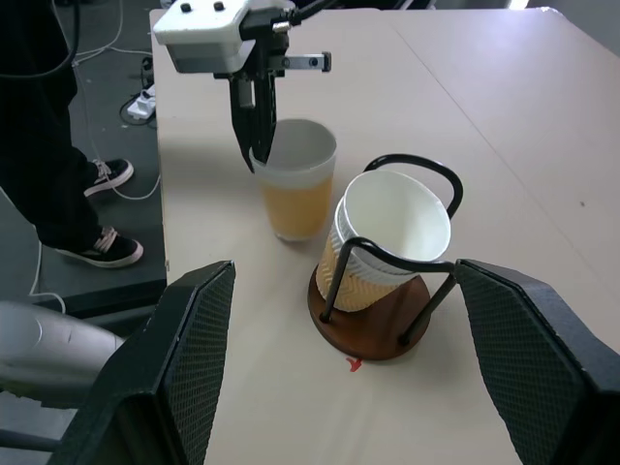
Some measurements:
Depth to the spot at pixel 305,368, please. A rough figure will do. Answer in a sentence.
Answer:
In this image, the depth of the spot at pixel 305,368 is roughly 290 mm.
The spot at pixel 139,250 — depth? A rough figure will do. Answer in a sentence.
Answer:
Along the camera's viewing axis, the spot at pixel 139,250 is 1182 mm out.
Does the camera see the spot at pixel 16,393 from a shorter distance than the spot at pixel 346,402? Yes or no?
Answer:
No.
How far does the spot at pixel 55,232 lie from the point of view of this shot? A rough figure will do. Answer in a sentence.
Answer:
The spot at pixel 55,232 is at a depth of 1054 mm.
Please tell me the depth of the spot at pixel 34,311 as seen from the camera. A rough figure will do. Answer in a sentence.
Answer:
The distance between the camera and the spot at pixel 34,311 comes out to 433 mm.
